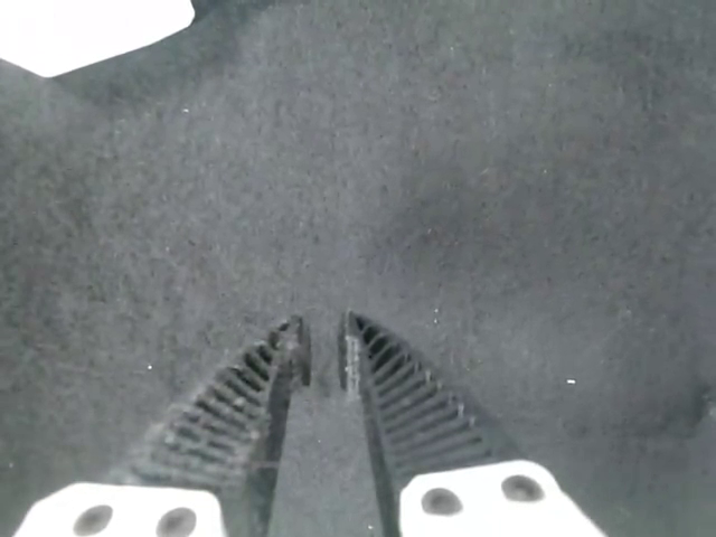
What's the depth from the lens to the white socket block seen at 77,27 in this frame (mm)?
About 130 mm from the camera.
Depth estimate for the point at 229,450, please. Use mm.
Maybe 86 mm.
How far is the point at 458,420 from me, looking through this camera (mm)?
Estimated at 92 mm.
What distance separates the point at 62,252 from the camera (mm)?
About 159 mm.
